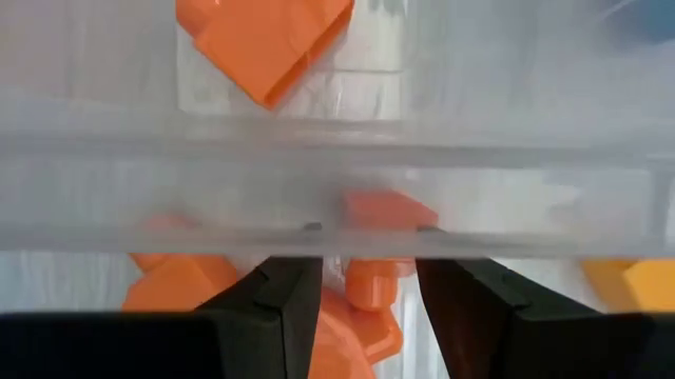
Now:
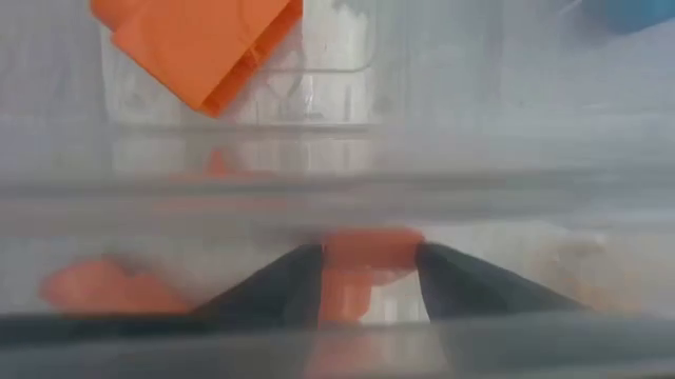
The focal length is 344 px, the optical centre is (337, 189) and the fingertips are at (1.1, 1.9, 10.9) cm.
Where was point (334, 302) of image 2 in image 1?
[363, 291]
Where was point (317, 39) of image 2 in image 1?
[361, 41]
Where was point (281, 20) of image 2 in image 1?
[334, 26]
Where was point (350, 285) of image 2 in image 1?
[379, 276]
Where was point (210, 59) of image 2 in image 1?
[272, 62]
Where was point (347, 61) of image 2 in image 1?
[387, 63]
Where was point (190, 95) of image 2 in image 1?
[254, 92]
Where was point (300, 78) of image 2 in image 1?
[344, 78]
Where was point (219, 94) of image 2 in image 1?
[277, 90]
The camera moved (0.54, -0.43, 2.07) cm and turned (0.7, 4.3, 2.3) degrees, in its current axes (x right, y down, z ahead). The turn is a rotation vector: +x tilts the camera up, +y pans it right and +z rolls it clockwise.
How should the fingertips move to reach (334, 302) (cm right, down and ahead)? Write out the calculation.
Match in image 1: (363, 291)
Lens distortion: small
Without the rotation = (363, 291) rotated by (-0.7, -4.3, -2.3) degrees = (341, 295)
Shift in x = 341 − 334 = 7 px, too small to triangulate
Depth ≈ 15.0 cm
Right of the camera = (x − centre x) × depth / focal length = (334 − 337) × 15.0 / 344 = -0.1 cm
Down from the camera = (y − centre y) × depth / focal length = (302 − 189) × 15.0 / 344 = 4.9 cm
From the fingertips = (right, down, depth) − fingertips = (-0.1, 4.9, 15.0) − (1.1, 1.9, 10.9) = (-1.2, 3.0, 4.1) cm
Between the fingers? no
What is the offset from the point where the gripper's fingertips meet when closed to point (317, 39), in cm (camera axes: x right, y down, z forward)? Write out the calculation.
Match in image 1: (361, 41)
Lens distortion: small
Without the rotation = (361, 41) rotated by (-0.7, -4.3, -2.3) degrees = (329, 46)
Shift in x = 329 − 317 = 12 px
Pixels from centre = 329 − 337 = -8 px
Depth = (focal length × move right − pixels from centre × move ahead) / shift = (344 × 0.54 − (-8) × 2.07) / 12 = (185.76 − (-16.56)) / 12 = 202.32 / 12 = 16.9 cm
Right of the camera = (x − centre x) × depth / focal length = (317 − 337) × 16.9 / 344 = -1.0 cm
Down from the camera = (y − centre y) × depth / focal length = (39 − 189) × 16.9 / 344 = -7.4 cm
From the fingertips = (right, down, depth) − fingertips = (-1.0, -7.4, 16.9) − (1.1, 1.9, 10.9) = (-2.1, -9.3, 6.0) cm
Between the fingers? no
